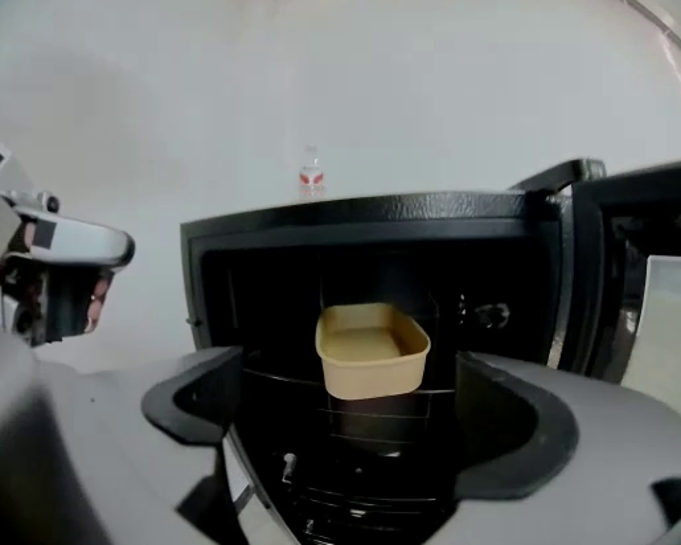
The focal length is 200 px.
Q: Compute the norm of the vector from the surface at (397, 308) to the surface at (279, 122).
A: 60.3 centimeters
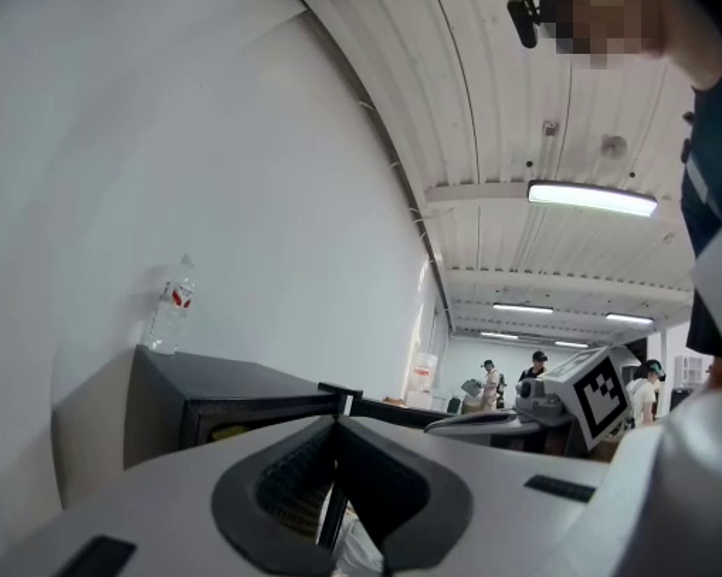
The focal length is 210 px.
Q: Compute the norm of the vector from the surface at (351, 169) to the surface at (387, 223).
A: 57.7 centimeters
